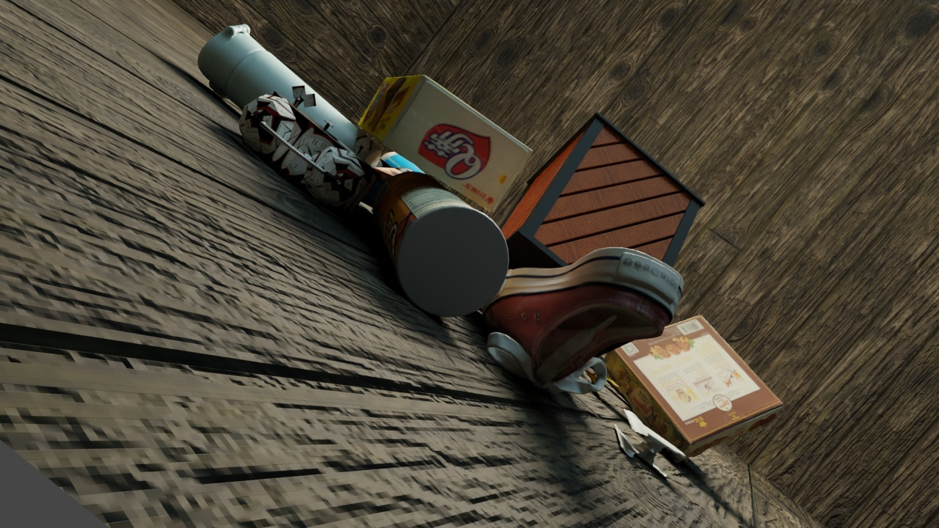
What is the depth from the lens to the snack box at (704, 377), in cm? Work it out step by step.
Edges: (605, 356), (781, 405)
True span across the line of sight ≈ 21.1 cm
Span in the image = √((781 - 605)² + (405 - 356)²) = 183 px
Focal length ≈ 670 px
Distance = focal length × true span / span in the image = 670 × 21.1 / 183 = 77.3 cm
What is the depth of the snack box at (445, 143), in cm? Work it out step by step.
Edges: (375, 93), (511, 185)
True span across the line of sight ≈ 15.3 cm
Span in the image = √((511 - 375)² + (185 - 93)²) = 164 px
Distance = focal length × true span / span in the image = 670 × 15.3 / 164 = 62.5 cm
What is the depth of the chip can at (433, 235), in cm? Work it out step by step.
Edges: (431, 177), (431, 314)
True span across the line of sight ≈ 11.0 cm
Span in the image = 314 - 177 = 137 px
Distance = focal length × true span / span in the image = 670 × 11.0 / 137 = 53.8 cm
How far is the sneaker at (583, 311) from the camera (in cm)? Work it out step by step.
Edges: (483, 310), (676, 310)
True span across the line of sight ≈ 14.4 cm
Span in the image = 676 - 483 = 193 px
Distance = focal length × true span / span in the image = 670 × 14.4 / 193 = 50.0 cm
